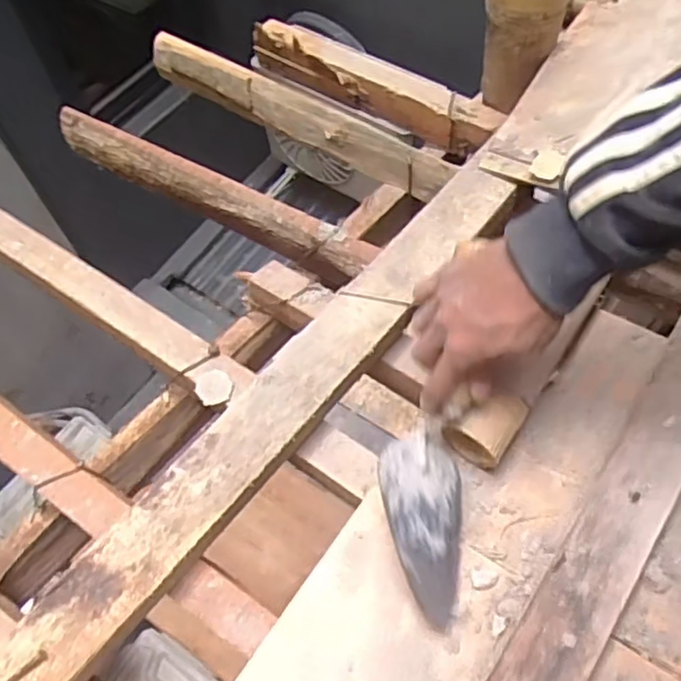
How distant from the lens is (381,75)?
812 mm

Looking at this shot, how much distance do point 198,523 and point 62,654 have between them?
0.399 ft

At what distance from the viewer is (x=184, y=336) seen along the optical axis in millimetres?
624

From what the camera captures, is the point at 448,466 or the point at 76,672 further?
the point at 448,466

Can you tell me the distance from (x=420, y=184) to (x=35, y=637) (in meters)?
0.584

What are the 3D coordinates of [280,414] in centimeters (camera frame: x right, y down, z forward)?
(-4.8, 6.0, 53.3)

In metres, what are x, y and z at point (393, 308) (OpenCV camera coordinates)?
(0.047, -0.028, 0.581)

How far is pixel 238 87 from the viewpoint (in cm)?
84.4

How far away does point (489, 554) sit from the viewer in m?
0.500

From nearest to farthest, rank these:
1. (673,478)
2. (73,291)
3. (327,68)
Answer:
1. (673,478)
2. (73,291)
3. (327,68)

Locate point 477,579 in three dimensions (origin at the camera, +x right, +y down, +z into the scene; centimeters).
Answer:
(10.2, 17.8, 49.0)

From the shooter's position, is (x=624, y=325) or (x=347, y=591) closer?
(x=347, y=591)

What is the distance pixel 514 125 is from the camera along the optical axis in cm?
67.0

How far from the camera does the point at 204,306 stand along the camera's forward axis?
274.7 cm

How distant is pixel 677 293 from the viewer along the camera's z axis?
24.81 inches

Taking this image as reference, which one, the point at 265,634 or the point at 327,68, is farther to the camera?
the point at 327,68

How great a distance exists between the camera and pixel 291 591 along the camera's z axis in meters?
2.410

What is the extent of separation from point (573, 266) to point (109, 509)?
400 millimetres

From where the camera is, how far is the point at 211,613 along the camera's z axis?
503 millimetres

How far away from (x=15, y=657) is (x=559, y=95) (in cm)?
69.1

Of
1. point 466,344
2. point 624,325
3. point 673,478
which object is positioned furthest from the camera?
point 624,325

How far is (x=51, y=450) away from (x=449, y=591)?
349 millimetres

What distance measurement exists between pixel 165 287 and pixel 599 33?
229.8 cm
